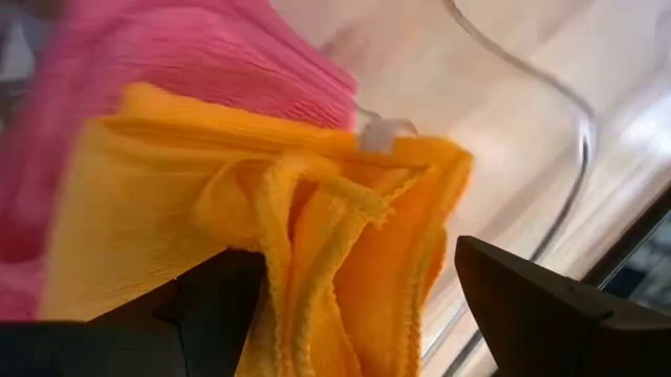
how far to the yellow towel @ [201, 177] from the fingertips
I need it in m. Number only.
Answer: 0.059
Estimate the gripper-frame move that brings the fingertips to the cloth @ [215, 48]. I need it in m. Number only. Positive means right and down and forward.
Answer: -0.052, -0.060, +0.034
